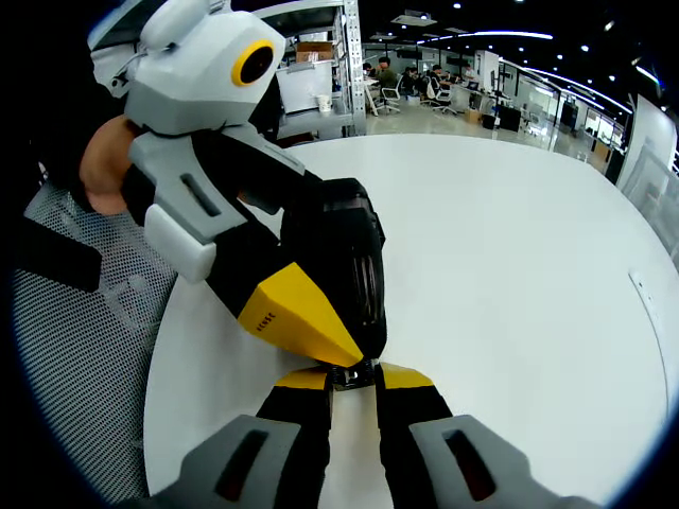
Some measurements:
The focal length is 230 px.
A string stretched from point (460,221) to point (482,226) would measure 2.4 cm.
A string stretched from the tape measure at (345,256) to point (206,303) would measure 15.0 cm.
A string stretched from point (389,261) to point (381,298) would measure 8.8 cm.
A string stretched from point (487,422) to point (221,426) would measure 16.5 cm.
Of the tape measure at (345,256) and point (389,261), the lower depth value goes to the tape measure at (345,256).
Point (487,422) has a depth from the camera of 8.8 cm.
